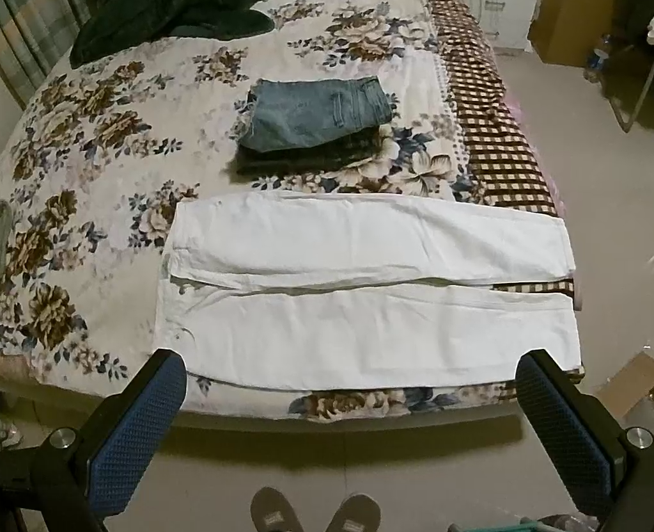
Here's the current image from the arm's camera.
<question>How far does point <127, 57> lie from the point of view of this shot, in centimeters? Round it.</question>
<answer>114</answer>
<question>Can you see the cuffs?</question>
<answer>yes</answer>
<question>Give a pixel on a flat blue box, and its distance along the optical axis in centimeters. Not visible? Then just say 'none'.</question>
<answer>none</answer>
